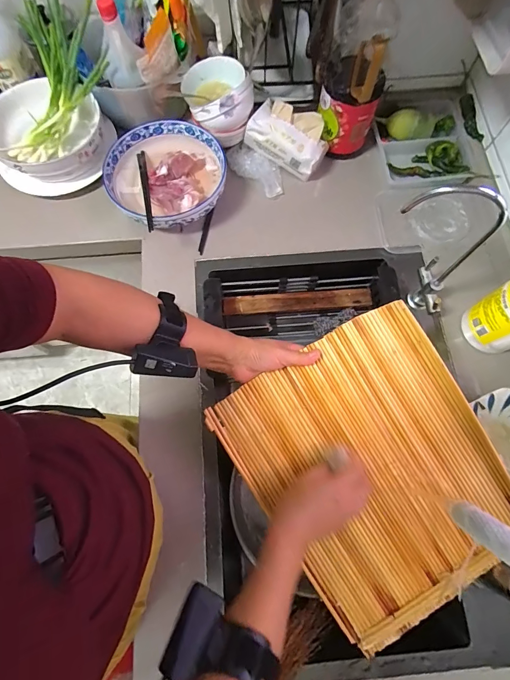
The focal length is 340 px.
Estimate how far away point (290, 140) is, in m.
0.661
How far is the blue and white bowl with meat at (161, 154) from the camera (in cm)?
67.5
